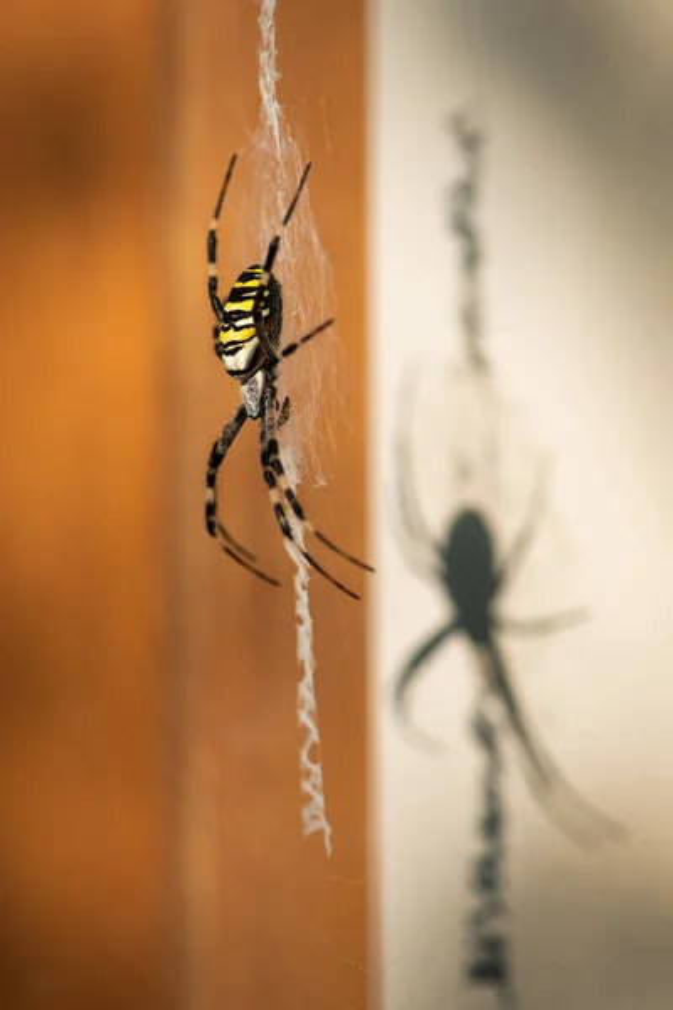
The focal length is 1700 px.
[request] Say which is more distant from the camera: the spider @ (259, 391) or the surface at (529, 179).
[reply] the surface at (529, 179)
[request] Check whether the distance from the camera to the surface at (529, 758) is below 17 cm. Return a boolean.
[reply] false
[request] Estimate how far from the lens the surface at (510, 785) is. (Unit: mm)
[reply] approximately 228 mm
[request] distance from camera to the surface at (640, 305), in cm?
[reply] approximately 16.7 cm
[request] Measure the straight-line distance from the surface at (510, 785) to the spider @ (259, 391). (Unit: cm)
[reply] approximately 8.8 cm
